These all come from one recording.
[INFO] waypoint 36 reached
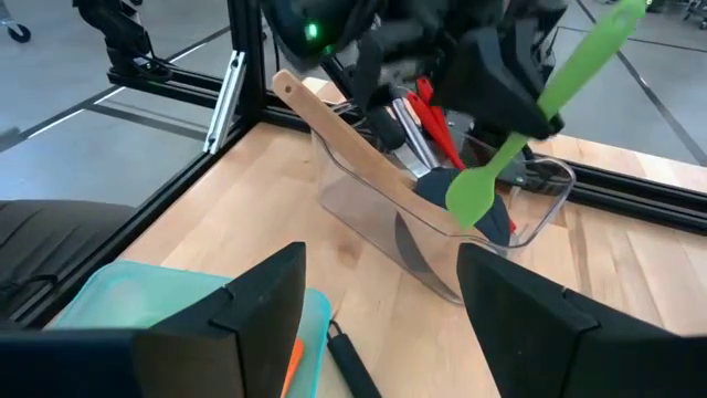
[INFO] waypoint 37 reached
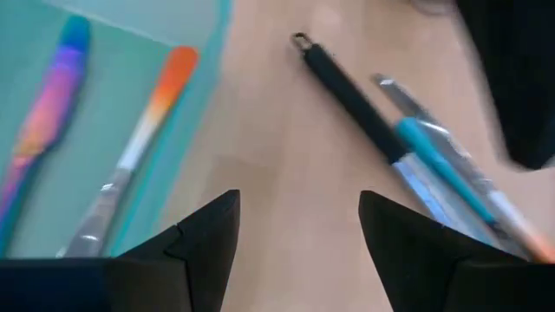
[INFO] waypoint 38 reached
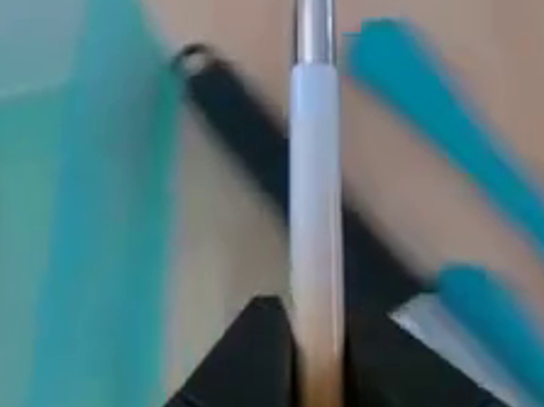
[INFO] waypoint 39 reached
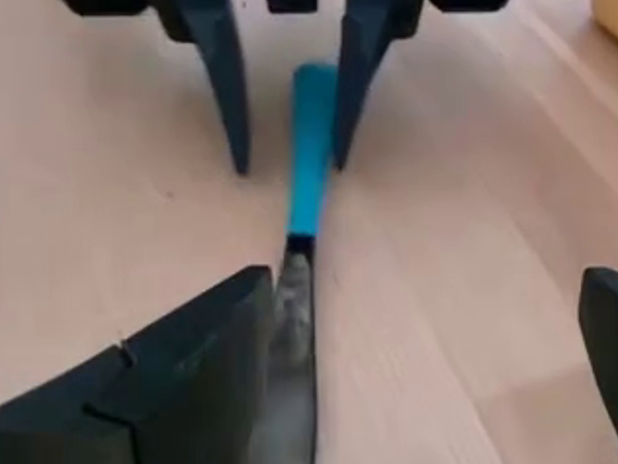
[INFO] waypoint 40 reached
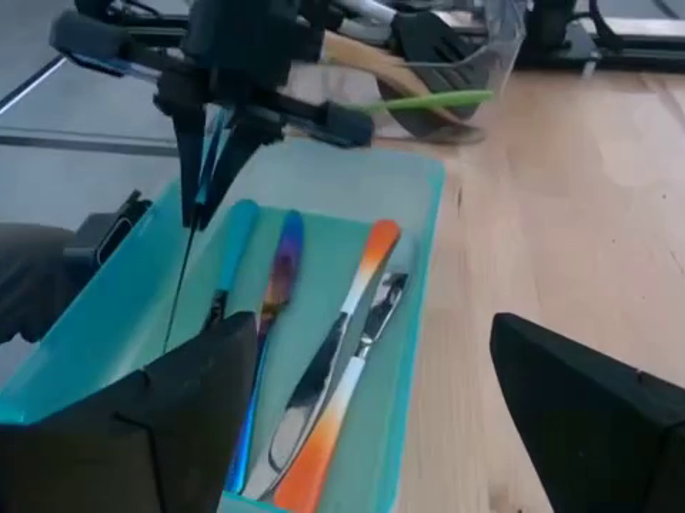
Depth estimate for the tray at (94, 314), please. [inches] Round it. About 11 inches.
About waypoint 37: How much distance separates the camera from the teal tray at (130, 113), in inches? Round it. About 8 inches.
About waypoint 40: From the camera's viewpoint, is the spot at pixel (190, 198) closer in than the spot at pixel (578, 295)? Yes.
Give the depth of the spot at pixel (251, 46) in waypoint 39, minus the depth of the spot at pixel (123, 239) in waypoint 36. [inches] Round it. -4 inches.
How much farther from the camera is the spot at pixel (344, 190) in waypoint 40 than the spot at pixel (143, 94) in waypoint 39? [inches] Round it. 5 inches.
